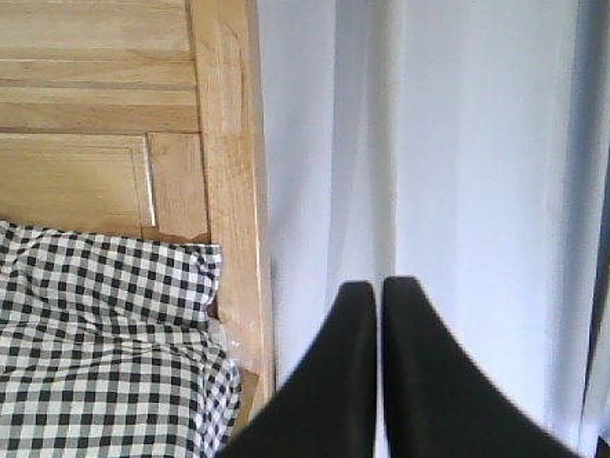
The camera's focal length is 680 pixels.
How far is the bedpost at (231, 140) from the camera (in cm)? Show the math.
True size ≈ 7.0 cm
Opposite edges: (201, 143), (262, 139)
Apparent size = √((262 - 201)² + (143 - 139)²) = 61 px
Depth = focal length · true size / apparent size = 680 · 7.0 / 61 = 78.0 cm
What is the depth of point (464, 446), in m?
0.069
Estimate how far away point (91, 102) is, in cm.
79.7
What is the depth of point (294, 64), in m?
0.908
